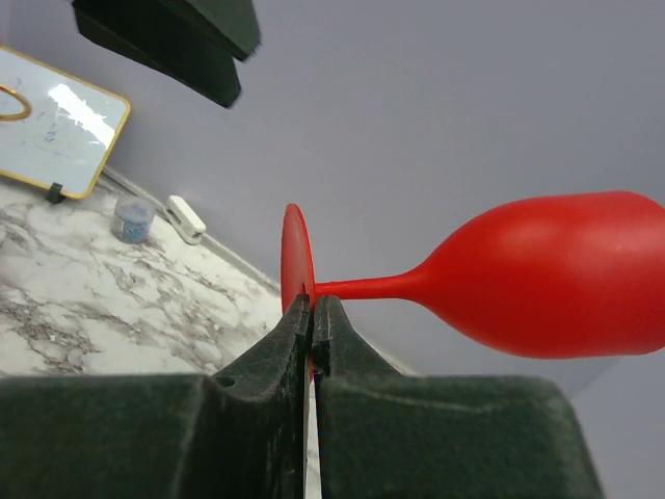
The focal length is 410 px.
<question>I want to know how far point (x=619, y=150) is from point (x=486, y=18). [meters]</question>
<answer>0.25</answer>
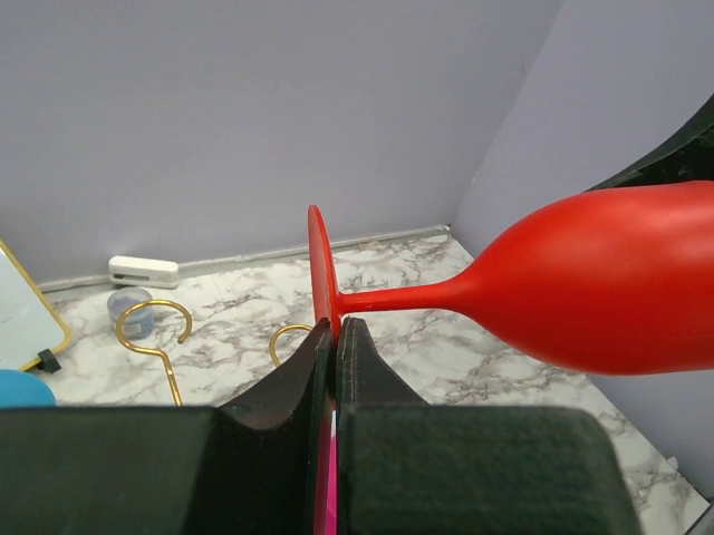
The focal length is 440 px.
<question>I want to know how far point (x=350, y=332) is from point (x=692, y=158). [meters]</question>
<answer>0.22</answer>
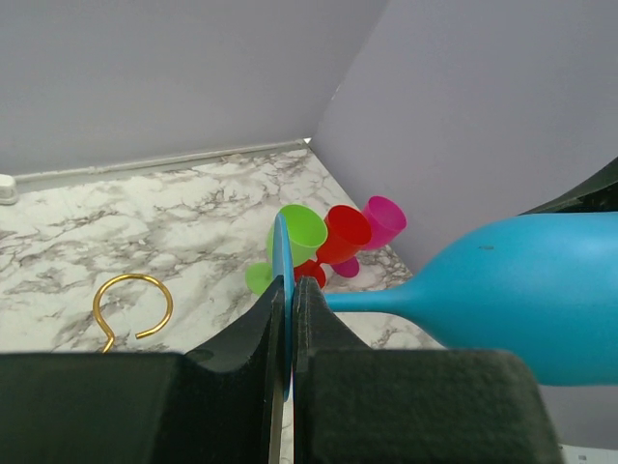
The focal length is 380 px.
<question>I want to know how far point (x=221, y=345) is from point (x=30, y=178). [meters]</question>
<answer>0.69</answer>
